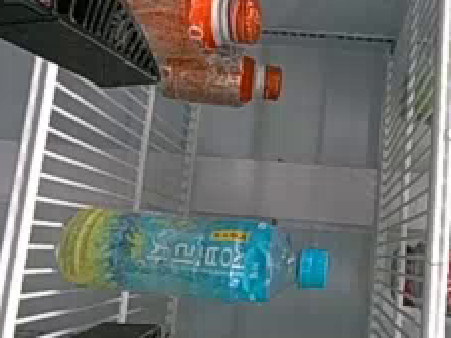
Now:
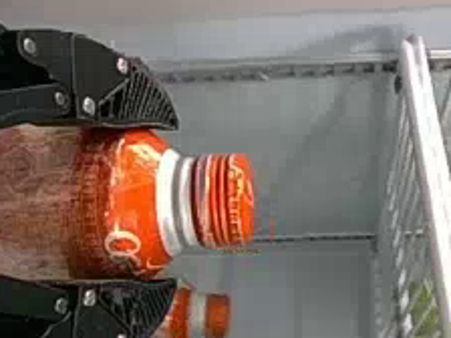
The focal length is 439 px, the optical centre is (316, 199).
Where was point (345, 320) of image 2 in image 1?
[359, 108]
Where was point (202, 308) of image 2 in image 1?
[262, 75]
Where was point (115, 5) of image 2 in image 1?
out of view
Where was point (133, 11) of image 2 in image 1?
out of view
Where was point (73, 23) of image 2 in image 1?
out of view
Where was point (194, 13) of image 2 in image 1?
out of view
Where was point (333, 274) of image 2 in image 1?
[354, 71]
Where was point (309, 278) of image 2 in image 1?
[334, 72]
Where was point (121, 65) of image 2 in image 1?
out of view
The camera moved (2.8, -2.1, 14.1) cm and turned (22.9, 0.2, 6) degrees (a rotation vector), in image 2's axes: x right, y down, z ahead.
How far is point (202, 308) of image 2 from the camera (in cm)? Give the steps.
Match in image 1: (262, 75)
Lens distortion: small
Without the rotation = (262, 75) rotated by (-22.9, -0.2, -6) degrees = (259, 260)
Disparity in x = 259 - 202 = 57 px
Pixels from centre = 259 - 316 = -57 px
Depth = (focal length * move right - pixels from centre * move ahead) / disparity = (439 * 2.8 - (-57) * 14.1) / 57 = (1229.2 - (-803.7)) / 57 = 2032.9 / 57 = 35.7 cm
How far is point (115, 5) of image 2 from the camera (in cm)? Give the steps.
Match in image 1: out of view, so can't triangulate
Depth: about 26.2 cm
